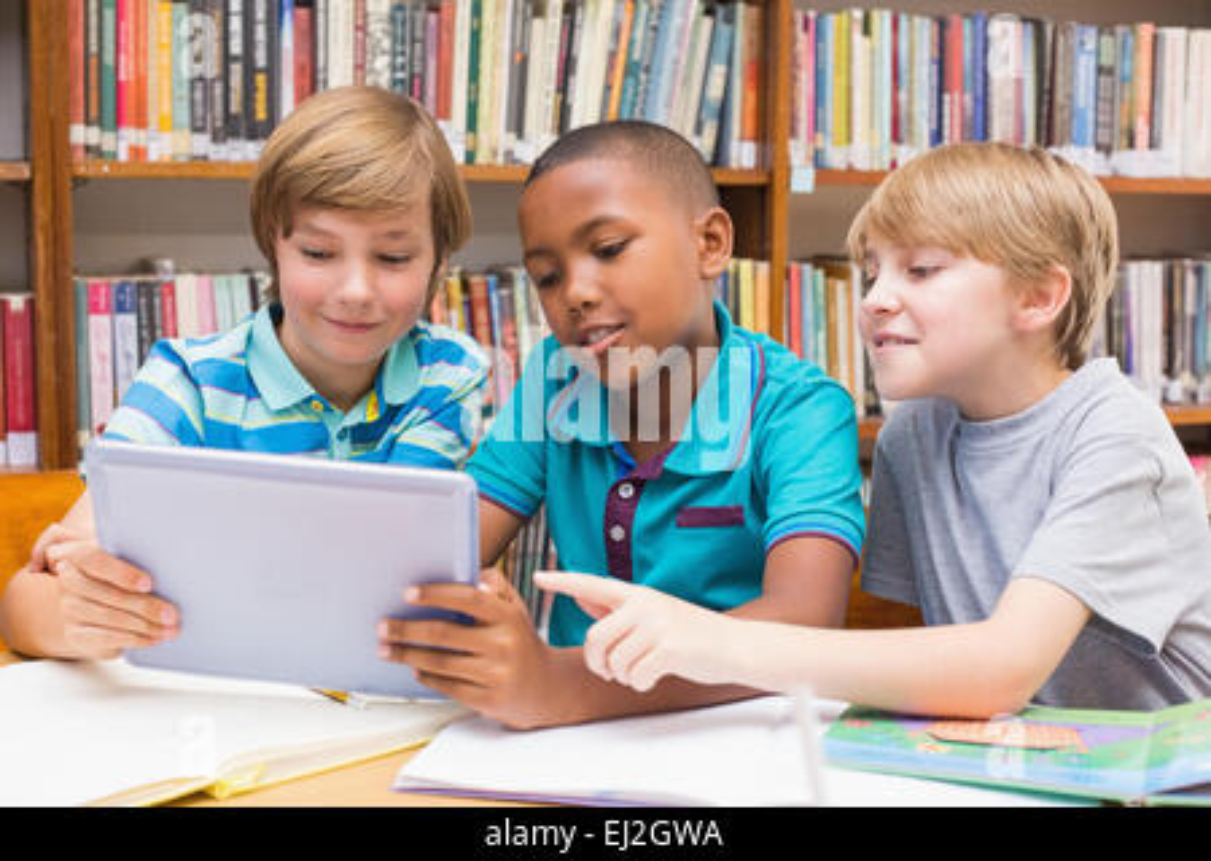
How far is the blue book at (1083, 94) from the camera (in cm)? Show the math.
Opposite edges: (1086, 25), (1082, 149)
Real size ≈ 22.8 cm
Size in the image = √((1086 - 1082)² + (149 - 25)²) = 124 px
Focal length ≈ 1350 px
Depth = focal length × real size / size in the image = 1350 × 22.8 / 124 = 248.2 cm
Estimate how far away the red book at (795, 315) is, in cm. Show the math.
Opposite edges: (793, 262), (794, 351)
Real size ≈ 15.8 cm
Size in the image = √((794 - 793)² + (351 - 262)²) = 89 px
Depth = focal length × real size / size in the image = 1350 × 15.8 / 89 = 239.7 cm
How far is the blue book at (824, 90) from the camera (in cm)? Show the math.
Opposite edges: (824, 12), (824, 166)
Real size ≈ 26.9 cm
Size in the image = 166 - 12 = 154 px
Depth = focal length × real size / size in the image = 1350 × 26.9 / 154 = 235.8 cm
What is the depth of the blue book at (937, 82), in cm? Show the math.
Opposite edges: (938, 19), (936, 145)
Real size ≈ 22.5 cm
Size in the image = √((938 - 936)² + (145 - 19)²) = 126 px
Depth = focal length × real size / size in the image = 1350 × 22.5 / 126 = 241.1 cm
